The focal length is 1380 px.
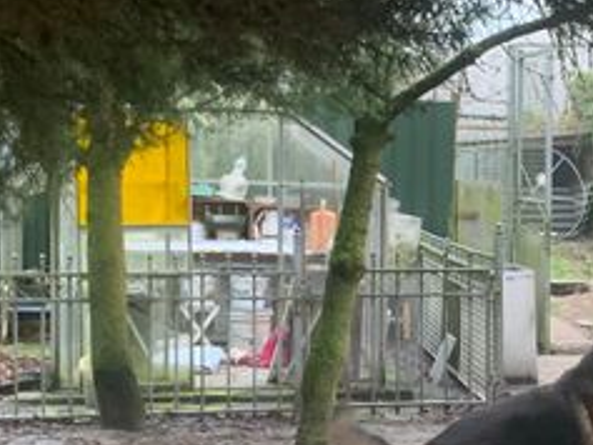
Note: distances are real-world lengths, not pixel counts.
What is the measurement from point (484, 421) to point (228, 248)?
6.85 m

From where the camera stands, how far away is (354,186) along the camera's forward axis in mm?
7257

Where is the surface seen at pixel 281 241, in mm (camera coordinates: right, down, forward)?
(-112, 159, 11704)

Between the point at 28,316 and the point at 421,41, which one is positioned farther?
the point at 28,316

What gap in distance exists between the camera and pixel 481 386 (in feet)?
34.2

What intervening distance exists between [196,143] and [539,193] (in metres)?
4.08

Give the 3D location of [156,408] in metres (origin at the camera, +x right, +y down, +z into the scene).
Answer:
(-1.03, 1.40, 10.65)

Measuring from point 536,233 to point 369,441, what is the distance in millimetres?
8448

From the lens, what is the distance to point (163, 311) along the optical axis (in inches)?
456

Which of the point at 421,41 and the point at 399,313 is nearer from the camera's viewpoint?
the point at 421,41

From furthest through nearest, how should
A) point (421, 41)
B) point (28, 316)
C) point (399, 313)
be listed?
point (28, 316)
point (399, 313)
point (421, 41)

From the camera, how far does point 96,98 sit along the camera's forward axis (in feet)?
15.9

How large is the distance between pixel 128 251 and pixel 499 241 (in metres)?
3.68

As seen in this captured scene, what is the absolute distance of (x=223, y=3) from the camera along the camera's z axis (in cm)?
355

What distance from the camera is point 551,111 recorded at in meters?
13.2

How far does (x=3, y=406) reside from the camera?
10710 mm

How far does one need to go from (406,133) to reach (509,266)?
23.2ft

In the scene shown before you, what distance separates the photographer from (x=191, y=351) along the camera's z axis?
10.9 meters

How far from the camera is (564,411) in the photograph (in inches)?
240

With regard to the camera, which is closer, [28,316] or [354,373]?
[354,373]

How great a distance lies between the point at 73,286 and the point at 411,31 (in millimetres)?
6688

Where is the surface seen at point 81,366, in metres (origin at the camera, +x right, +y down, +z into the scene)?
(-1.65, 1.13, 11.19)

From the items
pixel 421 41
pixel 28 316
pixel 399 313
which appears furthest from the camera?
pixel 28 316
